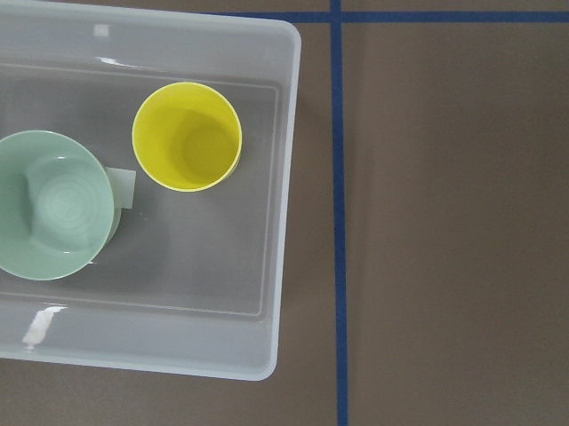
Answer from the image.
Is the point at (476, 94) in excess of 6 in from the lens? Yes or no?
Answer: yes
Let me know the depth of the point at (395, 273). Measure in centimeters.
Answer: 37.3
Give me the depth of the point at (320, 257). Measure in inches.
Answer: 14.7
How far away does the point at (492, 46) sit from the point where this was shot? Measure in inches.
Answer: 14.5
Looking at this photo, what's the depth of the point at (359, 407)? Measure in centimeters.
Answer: 37.5
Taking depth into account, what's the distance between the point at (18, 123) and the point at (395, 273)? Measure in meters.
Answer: 0.365
